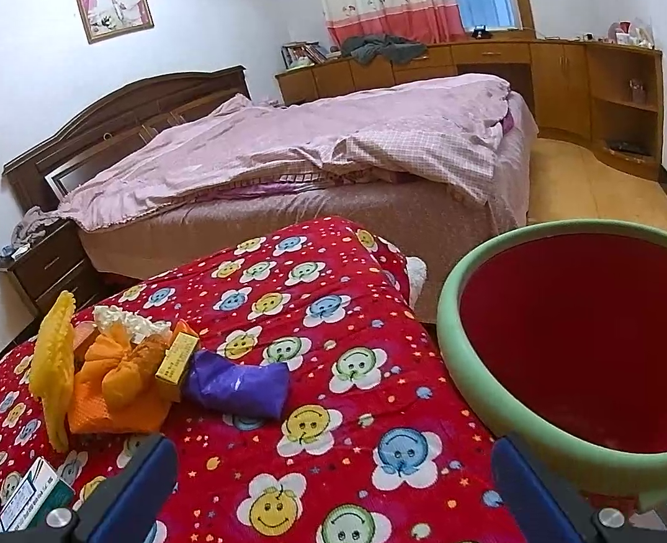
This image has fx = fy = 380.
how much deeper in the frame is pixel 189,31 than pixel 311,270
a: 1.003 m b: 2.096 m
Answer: b
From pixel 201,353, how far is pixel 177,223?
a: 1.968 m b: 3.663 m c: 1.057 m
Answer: c
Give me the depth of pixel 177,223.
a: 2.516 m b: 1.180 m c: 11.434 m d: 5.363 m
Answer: b
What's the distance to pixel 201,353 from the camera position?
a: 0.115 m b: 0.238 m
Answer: b
